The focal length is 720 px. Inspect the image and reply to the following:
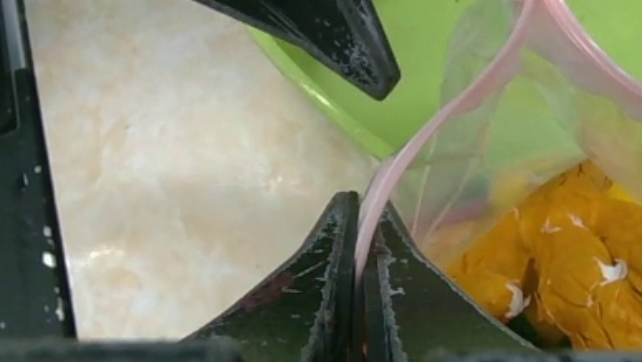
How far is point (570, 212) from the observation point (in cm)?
15.4

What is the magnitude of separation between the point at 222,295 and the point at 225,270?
15mm

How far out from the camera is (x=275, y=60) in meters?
0.40

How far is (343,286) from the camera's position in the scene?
103 millimetres

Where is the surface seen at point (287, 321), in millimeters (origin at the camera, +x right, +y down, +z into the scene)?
(-4, 16, 87)

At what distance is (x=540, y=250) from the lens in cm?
15.4

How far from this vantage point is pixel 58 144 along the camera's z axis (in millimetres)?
482

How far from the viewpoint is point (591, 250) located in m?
0.15

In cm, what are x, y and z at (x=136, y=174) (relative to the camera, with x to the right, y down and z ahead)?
(-11.6, -0.5, 46.9)

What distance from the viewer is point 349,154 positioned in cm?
46.3

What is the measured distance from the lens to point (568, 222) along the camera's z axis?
0.15 meters

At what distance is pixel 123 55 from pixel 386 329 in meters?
0.46

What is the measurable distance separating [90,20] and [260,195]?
0.19 metres

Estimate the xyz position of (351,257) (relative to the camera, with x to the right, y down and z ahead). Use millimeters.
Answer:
(5, 12, 113)

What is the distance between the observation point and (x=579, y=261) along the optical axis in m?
0.15
